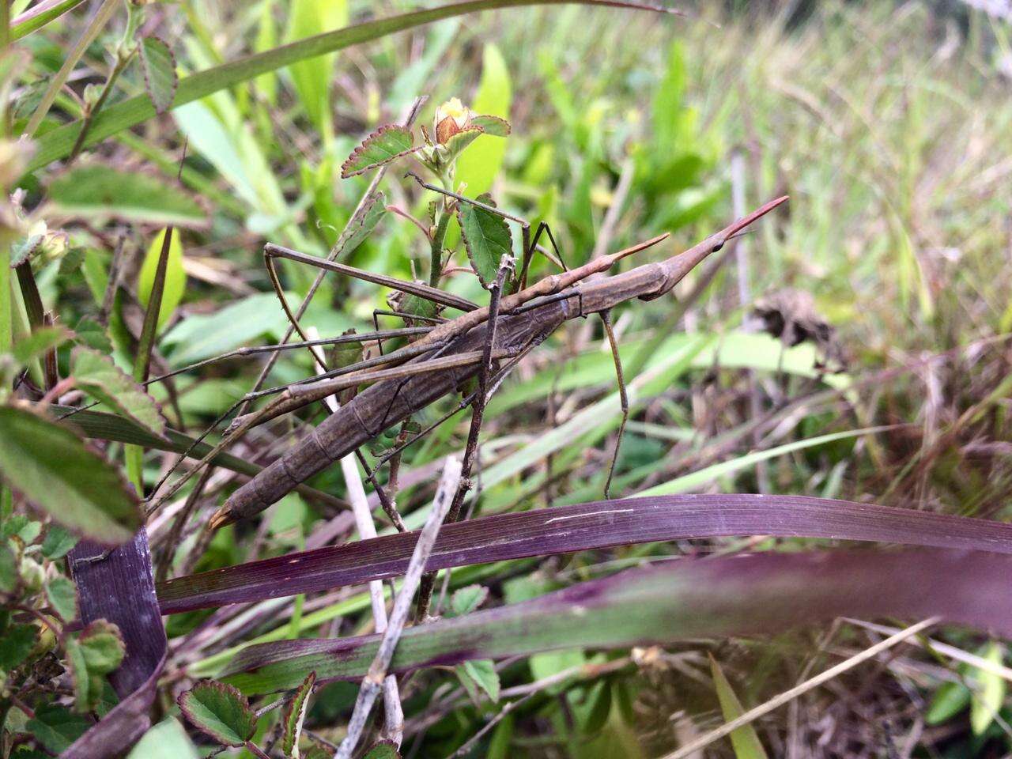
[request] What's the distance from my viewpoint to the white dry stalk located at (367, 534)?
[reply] 0.128 m, roughly.
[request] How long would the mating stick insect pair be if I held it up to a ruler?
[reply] around 0.102 m
